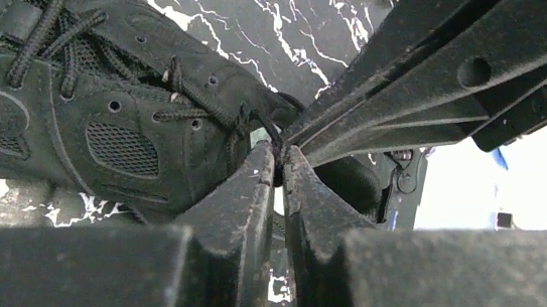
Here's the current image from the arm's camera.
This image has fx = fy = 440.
Q1. hmm, the shoe located at (37, 80)... left of my hand or right? Return JSON.
A1. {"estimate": "left"}

Q2. fingertips to the shoe located at (37, 80), forward component along the gripper's pointing direction only (cm)? Roughly is fine. Return JSON.
A2. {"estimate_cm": 1}

